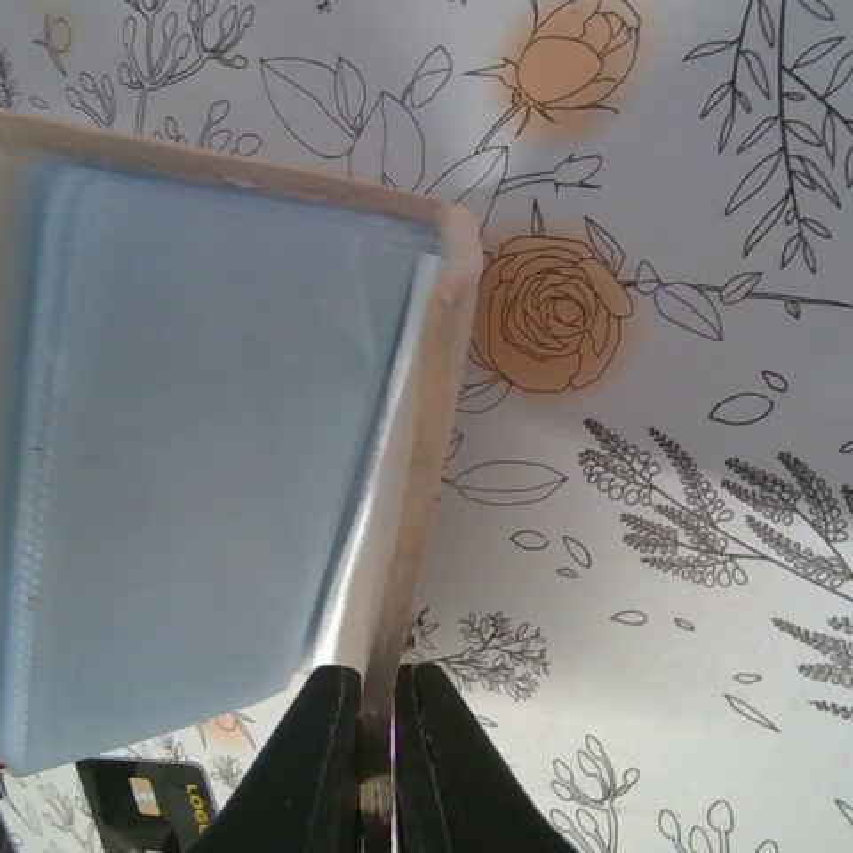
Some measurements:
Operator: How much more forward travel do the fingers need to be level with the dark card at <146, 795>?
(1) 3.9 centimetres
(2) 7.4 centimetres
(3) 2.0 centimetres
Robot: (2) 7.4 centimetres
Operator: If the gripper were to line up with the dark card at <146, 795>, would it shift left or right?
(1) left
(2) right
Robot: (1) left
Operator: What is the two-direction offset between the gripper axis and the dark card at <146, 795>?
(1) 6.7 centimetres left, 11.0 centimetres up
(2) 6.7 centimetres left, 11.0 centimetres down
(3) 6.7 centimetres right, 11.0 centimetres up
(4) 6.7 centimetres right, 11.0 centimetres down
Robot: (2) 6.7 centimetres left, 11.0 centimetres down
